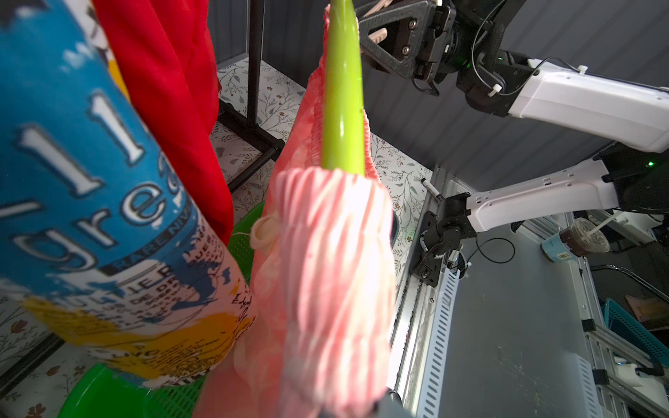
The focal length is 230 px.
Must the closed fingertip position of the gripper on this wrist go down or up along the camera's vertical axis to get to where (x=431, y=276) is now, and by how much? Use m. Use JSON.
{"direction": "down", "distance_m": 0.094}

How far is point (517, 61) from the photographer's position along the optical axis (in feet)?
0.985

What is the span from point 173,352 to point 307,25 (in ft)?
2.637

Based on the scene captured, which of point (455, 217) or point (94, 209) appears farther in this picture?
point (455, 217)

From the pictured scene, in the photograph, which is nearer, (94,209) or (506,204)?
(94,209)

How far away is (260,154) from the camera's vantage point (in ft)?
1.890

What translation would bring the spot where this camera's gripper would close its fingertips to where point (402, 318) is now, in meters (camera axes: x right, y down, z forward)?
(0.138, 0.158, 0.382)

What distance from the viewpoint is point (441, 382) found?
1.427 feet

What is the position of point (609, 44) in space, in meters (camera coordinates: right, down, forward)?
(0.549, -0.307, 0.466)

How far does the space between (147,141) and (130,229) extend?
0.096 feet

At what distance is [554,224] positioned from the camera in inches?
32.71

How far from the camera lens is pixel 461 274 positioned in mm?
582

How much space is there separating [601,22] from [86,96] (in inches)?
30.24

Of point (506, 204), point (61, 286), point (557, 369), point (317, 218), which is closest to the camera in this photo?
point (317, 218)

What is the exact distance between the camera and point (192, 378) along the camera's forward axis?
7.45 inches

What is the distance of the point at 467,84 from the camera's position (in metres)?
0.304

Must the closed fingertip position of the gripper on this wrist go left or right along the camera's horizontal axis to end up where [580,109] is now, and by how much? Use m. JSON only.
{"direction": "right", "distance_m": 0.311}

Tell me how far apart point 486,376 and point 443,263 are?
8.65 inches

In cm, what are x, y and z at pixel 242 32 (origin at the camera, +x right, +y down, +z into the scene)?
(-29.1, -52.2, 74.0)

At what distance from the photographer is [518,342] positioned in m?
0.534

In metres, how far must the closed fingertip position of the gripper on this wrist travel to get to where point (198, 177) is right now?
0.123

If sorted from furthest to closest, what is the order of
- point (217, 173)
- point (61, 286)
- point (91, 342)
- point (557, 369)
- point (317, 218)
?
point (557, 369)
point (217, 173)
point (91, 342)
point (61, 286)
point (317, 218)

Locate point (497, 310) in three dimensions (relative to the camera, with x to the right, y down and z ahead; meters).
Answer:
(0.390, 0.229, 0.561)

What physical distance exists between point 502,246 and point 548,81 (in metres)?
0.521

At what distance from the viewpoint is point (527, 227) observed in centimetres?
76.8

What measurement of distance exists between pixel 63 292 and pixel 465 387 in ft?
1.891

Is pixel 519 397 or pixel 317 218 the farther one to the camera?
pixel 519 397
